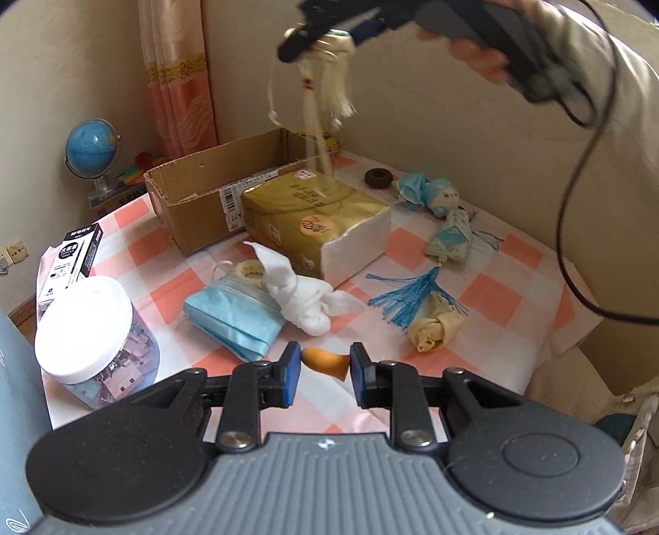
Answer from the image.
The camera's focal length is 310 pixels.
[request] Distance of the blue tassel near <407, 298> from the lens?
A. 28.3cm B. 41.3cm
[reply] A
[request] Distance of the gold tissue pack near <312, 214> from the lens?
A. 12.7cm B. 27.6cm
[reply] B
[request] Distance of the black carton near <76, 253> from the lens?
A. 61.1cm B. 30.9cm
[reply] B
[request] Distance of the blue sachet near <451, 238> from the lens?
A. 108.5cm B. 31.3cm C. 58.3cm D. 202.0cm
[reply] B
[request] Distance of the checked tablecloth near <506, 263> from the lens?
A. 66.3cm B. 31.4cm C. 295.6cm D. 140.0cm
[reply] B
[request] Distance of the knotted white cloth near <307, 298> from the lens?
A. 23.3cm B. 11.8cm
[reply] A
